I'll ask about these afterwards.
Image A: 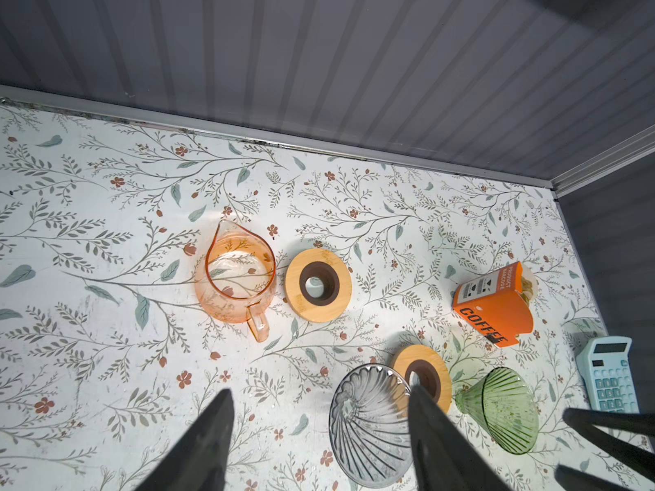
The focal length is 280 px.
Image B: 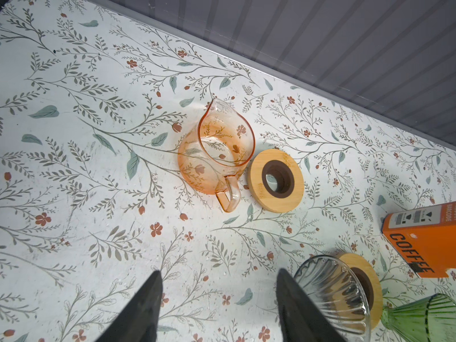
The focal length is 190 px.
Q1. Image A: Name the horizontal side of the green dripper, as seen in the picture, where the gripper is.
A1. left

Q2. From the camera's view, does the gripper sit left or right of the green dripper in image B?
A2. left

